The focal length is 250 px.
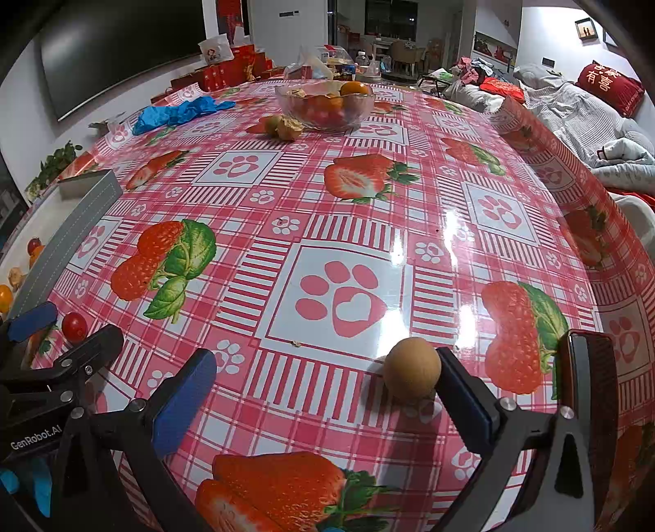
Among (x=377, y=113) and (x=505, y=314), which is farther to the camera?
(x=377, y=113)

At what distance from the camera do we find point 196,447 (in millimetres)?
87

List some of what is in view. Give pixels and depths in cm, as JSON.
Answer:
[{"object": "bench", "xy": [369, 213], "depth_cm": 17.2}, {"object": "small brown fruit", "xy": [412, 373], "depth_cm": 9.0}]

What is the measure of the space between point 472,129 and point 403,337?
15.92 inches

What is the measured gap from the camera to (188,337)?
120 mm

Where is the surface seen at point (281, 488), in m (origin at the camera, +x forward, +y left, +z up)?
(0.077, 0.016, -0.087)

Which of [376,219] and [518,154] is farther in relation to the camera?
[518,154]

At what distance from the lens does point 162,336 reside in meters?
0.120

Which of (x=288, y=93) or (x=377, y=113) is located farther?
(x=377, y=113)

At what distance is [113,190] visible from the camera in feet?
0.653

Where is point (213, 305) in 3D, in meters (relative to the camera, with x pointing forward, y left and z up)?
(0.131, 0.060, -0.014)

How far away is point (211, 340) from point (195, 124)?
39.3 cm

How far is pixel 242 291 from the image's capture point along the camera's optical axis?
0.137 m

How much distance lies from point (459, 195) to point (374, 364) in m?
0.170

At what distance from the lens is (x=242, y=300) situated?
0.133 m

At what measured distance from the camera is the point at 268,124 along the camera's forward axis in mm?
250

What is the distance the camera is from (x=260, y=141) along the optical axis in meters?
0.254
